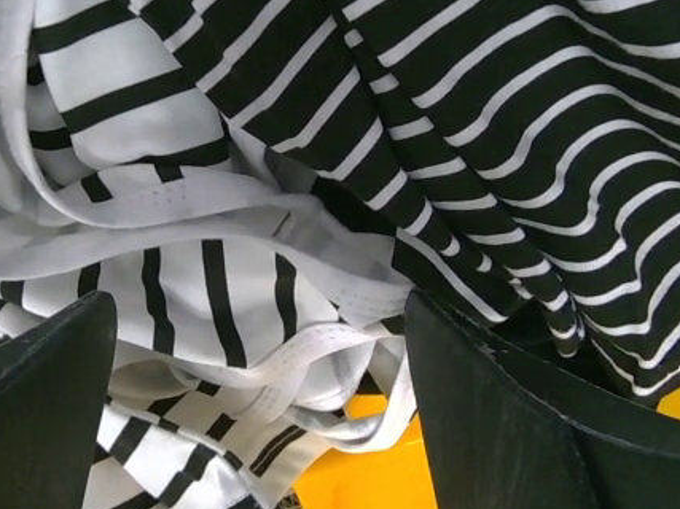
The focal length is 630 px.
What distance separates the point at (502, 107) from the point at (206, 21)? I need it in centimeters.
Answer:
Around 5.6 cm.
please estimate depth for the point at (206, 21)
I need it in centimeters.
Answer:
10.6 cm.
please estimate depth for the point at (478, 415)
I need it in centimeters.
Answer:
Close to 10.4 cm.
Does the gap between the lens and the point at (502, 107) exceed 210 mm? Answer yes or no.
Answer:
no
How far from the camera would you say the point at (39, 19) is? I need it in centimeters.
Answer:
The depth is 11.8 cm.
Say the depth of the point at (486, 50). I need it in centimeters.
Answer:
Approximately 11.2 cm.
